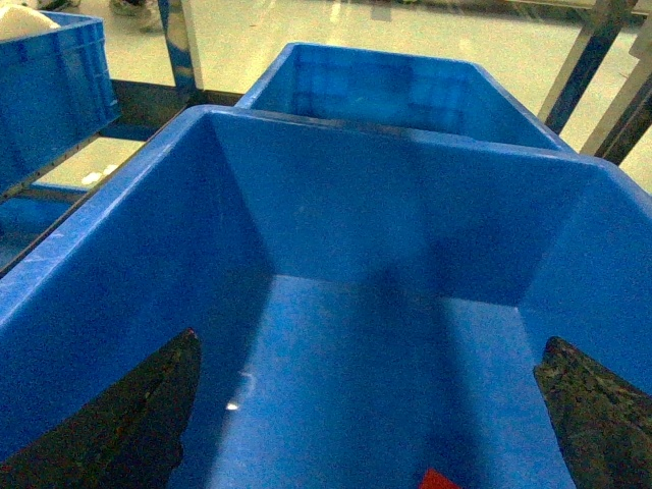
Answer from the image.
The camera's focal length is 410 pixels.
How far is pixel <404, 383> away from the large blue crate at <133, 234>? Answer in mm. 245 millimeters
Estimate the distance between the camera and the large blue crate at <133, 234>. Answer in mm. 238 millimeters
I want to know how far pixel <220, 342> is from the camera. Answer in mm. 366 millimeters
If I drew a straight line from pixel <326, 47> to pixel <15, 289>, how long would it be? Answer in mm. 662 millimeters
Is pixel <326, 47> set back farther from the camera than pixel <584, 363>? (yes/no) yes
